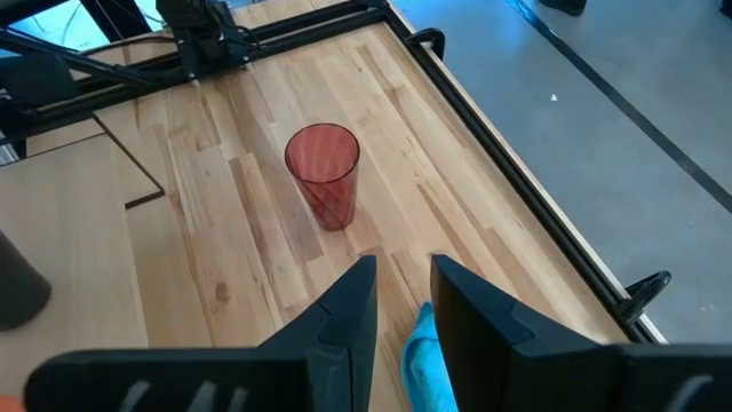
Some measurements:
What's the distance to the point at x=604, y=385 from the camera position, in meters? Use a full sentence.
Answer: The distance from the camera to the point at x=604, y=385 is 0.04 m.
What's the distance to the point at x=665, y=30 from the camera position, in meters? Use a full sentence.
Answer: The distance from the camera to the point at x=665, y=30 is 2.16 m.
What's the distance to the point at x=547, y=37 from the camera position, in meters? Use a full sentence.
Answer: The distance from the camera to the point at x=547, y=37 is 2.12 m.
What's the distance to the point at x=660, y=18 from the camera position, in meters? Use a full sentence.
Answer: The distance from the camera to the point at x=660, y=18 is 2.21 m.
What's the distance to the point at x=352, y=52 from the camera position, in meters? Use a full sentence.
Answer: The distance from the camera to the point at x=352, y=52 is 0.77 m.
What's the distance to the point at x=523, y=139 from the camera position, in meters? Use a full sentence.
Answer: The distance from the camera to the point at x=523, y=139 is 1.77 m.
